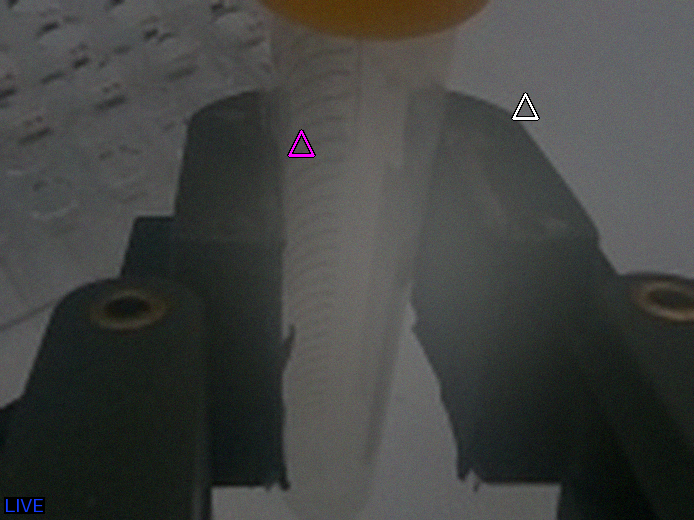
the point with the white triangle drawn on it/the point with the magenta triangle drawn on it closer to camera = point with the magenta triangle drawn on it
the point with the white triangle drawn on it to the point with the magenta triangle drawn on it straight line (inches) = 11.0
